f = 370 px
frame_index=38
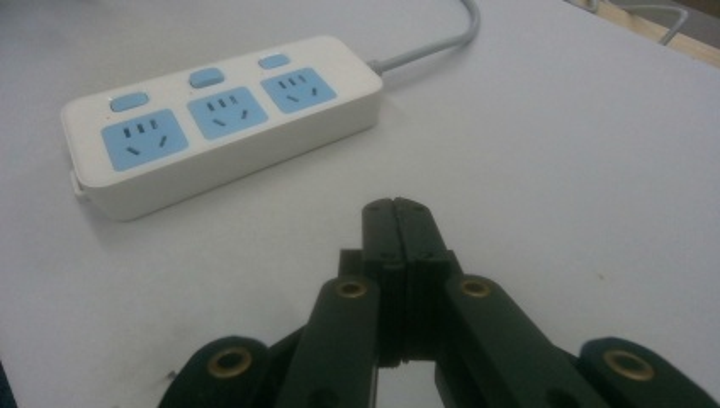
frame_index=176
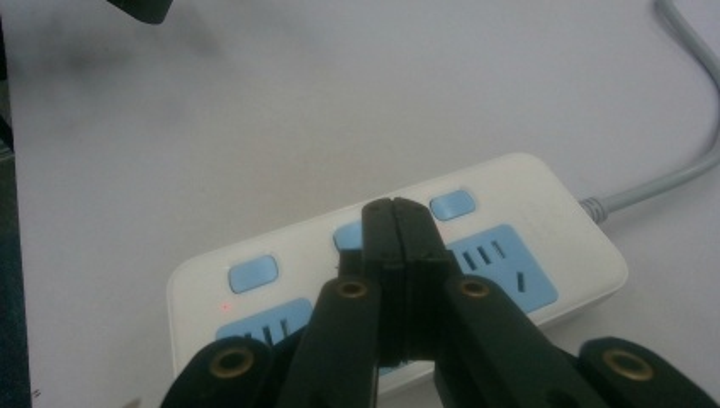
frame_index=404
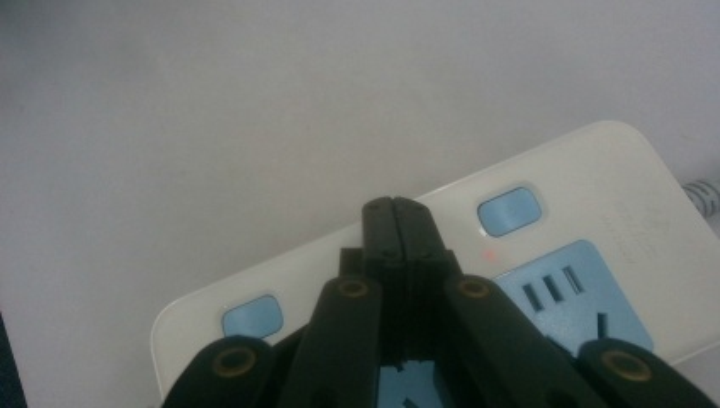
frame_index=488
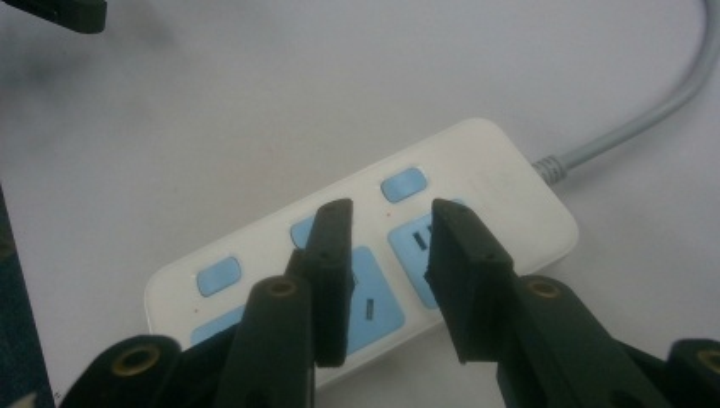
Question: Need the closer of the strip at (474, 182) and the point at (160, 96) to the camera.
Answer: strip at (474, 182)

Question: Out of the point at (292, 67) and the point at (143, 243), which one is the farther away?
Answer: point at (292, 67)

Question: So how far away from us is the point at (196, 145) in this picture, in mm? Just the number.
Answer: 214

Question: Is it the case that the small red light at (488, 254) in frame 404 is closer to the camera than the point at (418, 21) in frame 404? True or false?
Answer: true

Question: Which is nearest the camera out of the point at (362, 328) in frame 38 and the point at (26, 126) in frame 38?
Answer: point at (362, 328) in frame 38

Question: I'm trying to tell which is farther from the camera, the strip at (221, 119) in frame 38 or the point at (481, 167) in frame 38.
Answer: point at (481, 167) in frame 38

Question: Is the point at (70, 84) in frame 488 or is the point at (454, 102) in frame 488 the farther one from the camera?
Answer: point at (70, 84) in frame 488

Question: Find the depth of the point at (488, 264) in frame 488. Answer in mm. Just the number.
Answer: 71

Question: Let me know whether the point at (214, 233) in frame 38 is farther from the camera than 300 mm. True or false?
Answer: false

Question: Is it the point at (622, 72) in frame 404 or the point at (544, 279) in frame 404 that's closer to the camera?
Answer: point at (544, 279) in frame 404

